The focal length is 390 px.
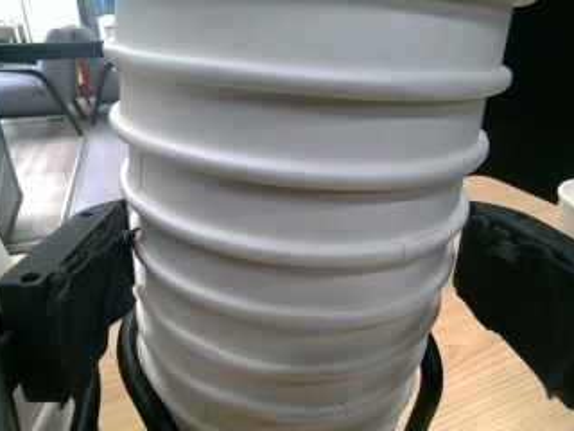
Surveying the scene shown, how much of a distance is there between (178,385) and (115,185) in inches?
88.39

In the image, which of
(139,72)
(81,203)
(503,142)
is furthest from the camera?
(81,203)

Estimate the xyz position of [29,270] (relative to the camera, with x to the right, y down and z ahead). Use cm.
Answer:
(-4.3, 0.9, 6.2)

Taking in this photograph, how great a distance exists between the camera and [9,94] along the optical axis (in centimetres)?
256.0

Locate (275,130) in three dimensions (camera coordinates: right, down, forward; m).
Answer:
(-0.002, -0.012, 0.054)

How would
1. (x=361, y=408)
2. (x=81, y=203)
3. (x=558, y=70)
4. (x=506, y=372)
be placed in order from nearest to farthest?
1. (x=361, y=408)
2. (x=506, y=372)
3. (x=558, y=70)
4. (x=81, y=203)

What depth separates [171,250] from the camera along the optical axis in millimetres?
69

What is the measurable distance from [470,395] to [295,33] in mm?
280

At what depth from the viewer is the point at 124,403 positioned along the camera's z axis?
0.243 m

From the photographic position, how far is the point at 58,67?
2.870 metres

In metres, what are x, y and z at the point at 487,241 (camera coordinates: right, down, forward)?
(0.044, 0.006, 0.089)

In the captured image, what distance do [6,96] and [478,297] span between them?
10.772 feet

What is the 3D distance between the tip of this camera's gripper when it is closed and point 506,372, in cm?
25.1

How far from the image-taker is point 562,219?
0.921 feet

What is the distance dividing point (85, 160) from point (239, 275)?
9.037 ft

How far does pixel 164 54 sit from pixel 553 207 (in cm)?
58.9

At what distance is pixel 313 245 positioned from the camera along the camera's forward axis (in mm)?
61

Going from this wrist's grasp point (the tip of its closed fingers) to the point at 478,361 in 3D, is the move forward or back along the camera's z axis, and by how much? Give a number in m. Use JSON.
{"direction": "forward", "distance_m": 0.176}

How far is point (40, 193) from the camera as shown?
199.4cm

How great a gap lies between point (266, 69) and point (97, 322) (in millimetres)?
60

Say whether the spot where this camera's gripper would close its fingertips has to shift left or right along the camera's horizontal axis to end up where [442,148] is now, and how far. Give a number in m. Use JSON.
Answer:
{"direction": "right", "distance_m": 0.023}

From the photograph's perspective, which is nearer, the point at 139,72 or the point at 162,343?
the point at 139,72

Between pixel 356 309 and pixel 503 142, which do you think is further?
pixel 503 142

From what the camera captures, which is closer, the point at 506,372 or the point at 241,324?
the point at 241,324

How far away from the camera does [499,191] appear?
56.6cm

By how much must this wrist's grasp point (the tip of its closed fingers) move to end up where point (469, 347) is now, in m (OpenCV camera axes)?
(0.134, 0.096, 0.187)

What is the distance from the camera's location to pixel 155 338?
8.4 centimetres
